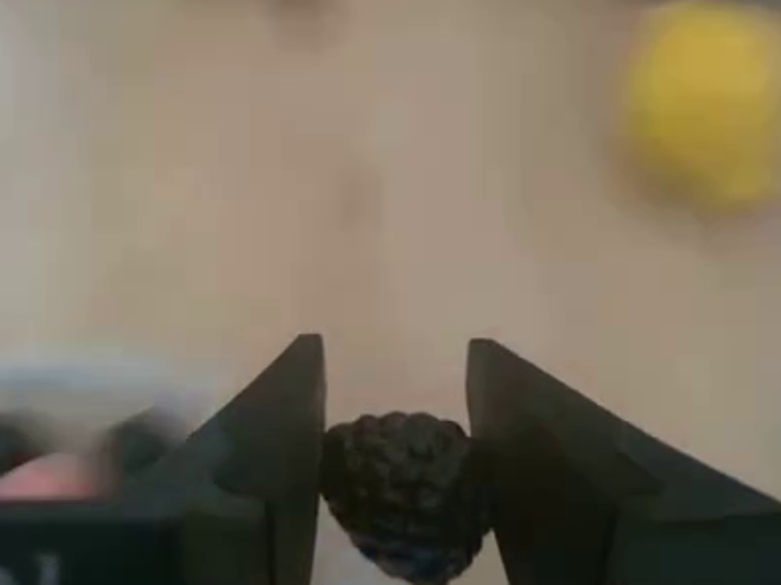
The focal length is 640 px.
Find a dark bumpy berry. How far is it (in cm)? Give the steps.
Location: (398, 491)
Edge pixels: (405, 414), (405, 580)
Size in the image = 580 - 414 = 166 px
Real size: about 2.2 cm
Distance = focal length * real size / size in the image = 640 * 2.2 / 166 = 8.5 cm
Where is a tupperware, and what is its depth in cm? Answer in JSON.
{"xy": [8, 429], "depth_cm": 19.7}
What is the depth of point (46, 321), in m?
0.232
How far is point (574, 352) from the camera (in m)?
0.192
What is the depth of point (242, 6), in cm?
25.8
